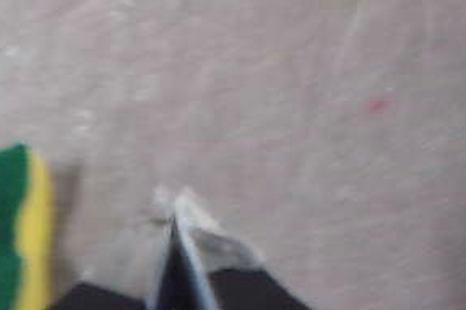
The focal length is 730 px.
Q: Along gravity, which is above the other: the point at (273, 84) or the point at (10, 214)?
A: point at (10, 214)
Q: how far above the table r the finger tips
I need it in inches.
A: 4.6
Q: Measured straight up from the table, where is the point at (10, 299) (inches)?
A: 1.2
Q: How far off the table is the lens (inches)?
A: 8.2
